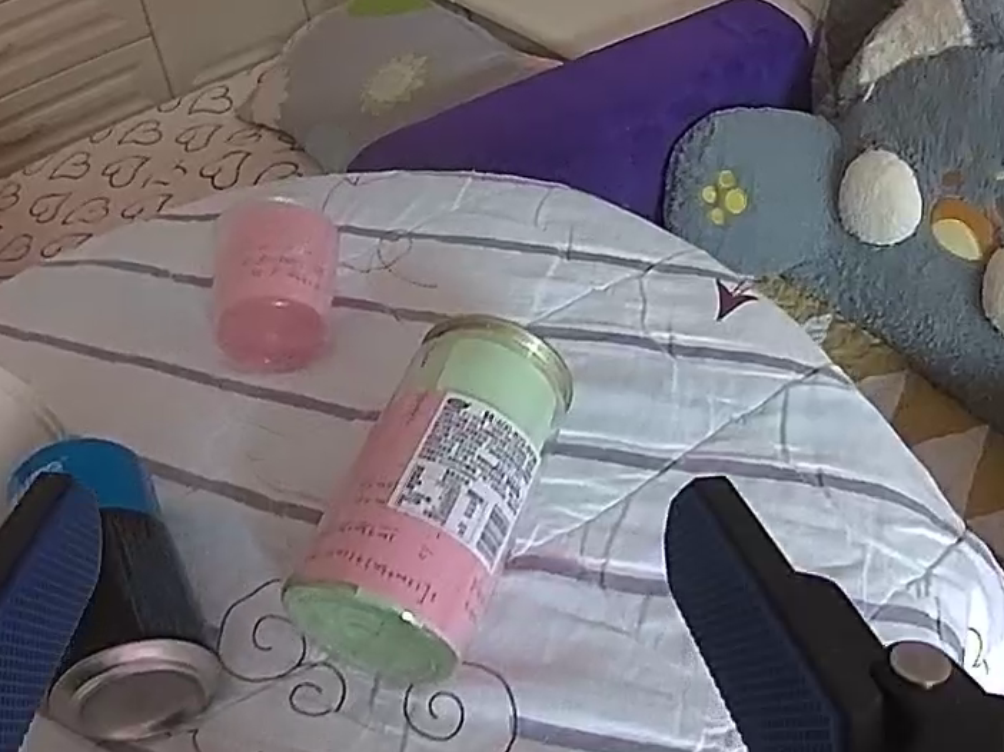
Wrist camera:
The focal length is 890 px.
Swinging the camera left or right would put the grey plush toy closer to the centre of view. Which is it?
right
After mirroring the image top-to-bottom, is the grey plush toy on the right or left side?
right
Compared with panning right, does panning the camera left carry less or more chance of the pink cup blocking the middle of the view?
more
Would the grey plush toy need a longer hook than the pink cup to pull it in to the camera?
yes
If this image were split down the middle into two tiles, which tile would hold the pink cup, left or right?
left
